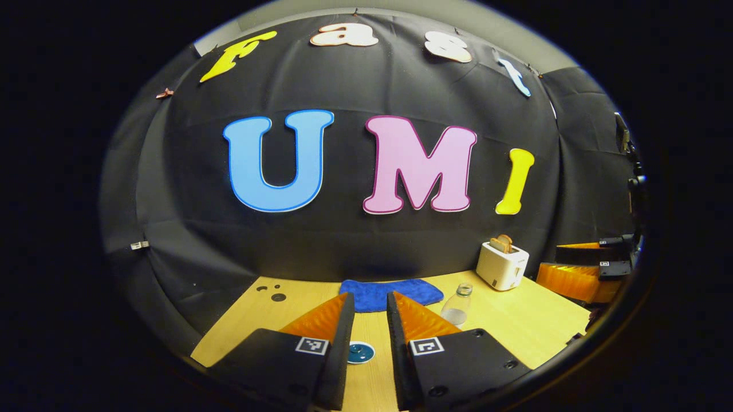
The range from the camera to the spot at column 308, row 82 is 401 millimetres.
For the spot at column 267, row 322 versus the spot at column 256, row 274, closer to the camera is the spot at column 267, row 322.
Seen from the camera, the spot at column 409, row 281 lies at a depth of 615 millimetres.
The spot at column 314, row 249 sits 552 millimetres from the camera.
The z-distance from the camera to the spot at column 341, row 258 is 574 millimetres.
